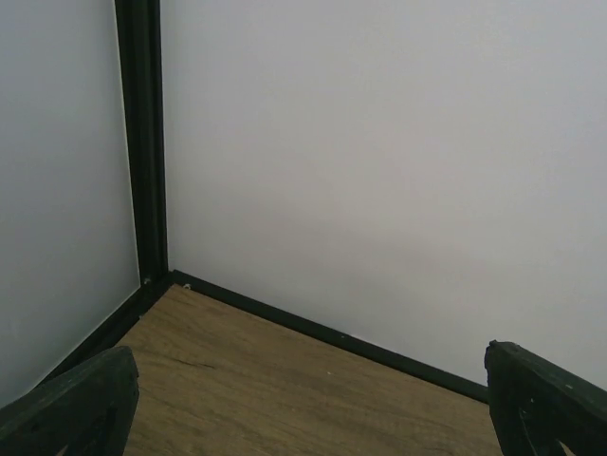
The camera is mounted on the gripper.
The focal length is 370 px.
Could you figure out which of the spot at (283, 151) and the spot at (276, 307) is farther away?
the spot at (276, 307)
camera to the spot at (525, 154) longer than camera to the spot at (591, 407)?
yep
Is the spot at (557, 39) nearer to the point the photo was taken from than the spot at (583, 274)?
yep
